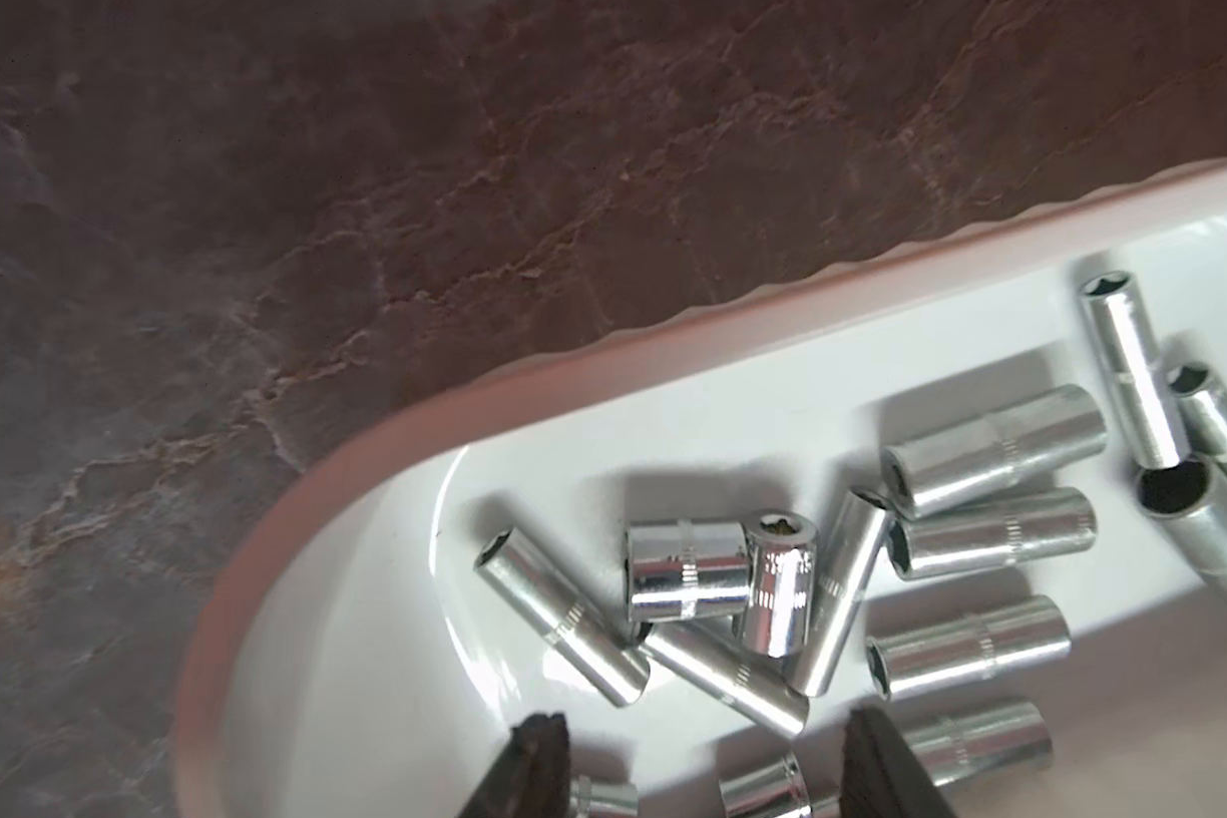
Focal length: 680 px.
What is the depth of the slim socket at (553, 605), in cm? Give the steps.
Physical size ≈ 4.9 cm
Endpoints: (490, 541), (641, 694)
Size in the image = √((641 − 490)² + (694 − 541)²) = 215 px
Depth = focal length × physical size ÷ size in the image = 680 × 4.9 ÷ 215 = 15.5 cm
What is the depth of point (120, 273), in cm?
12.8
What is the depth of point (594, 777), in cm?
16.6
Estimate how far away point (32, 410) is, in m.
0.13
